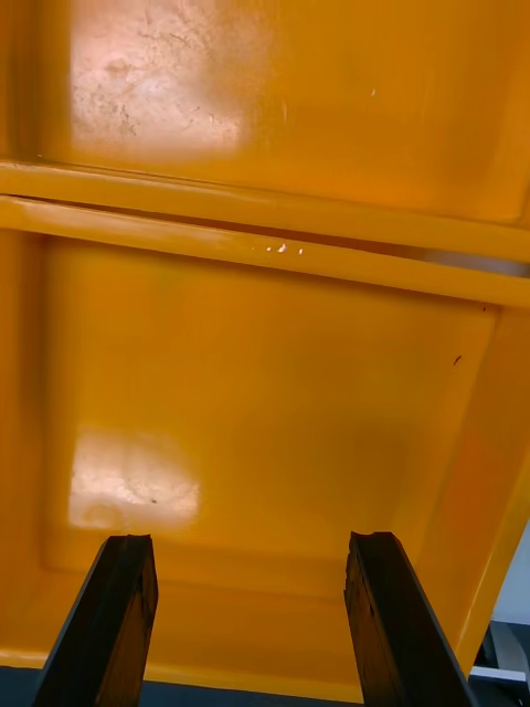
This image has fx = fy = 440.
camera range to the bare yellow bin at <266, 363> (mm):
299
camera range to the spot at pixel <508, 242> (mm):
211
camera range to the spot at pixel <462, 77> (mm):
249
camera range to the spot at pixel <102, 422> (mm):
311
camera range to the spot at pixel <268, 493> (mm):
328
